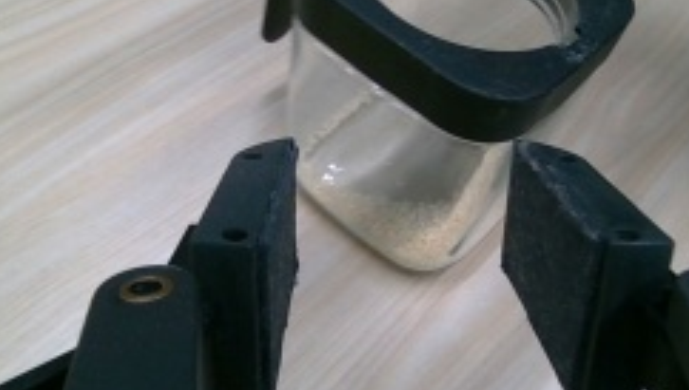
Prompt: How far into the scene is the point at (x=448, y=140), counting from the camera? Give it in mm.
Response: Approx. 146 mm.

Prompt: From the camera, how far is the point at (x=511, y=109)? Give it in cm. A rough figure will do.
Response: Approx. 13 cm.

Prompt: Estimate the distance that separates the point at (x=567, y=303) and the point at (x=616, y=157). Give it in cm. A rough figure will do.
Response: Approx. 18 cm.

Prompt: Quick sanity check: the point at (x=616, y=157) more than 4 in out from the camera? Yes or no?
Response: Yes.

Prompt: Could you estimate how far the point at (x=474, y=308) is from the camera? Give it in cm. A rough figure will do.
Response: Approx. 19 cm.

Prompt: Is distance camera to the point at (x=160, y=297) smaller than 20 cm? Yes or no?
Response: Yes.

